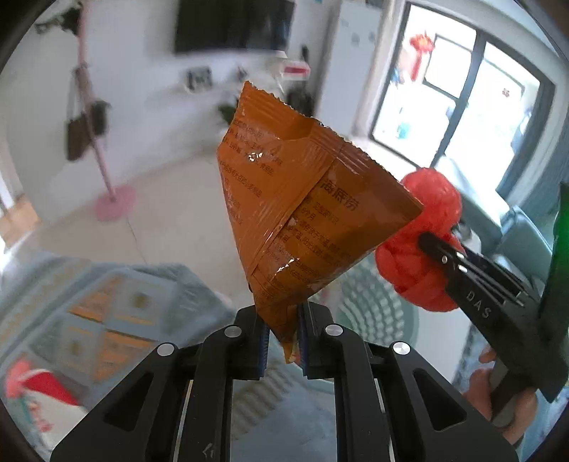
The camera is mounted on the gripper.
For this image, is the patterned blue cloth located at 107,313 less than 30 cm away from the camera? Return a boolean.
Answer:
true
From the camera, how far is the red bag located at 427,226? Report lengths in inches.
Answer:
5.9 in
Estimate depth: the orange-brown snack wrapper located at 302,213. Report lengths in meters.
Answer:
0.063 m
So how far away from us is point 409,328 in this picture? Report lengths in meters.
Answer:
0.287 m
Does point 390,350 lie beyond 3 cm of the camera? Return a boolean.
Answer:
true
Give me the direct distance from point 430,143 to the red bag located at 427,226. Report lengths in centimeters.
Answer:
374.0 cm
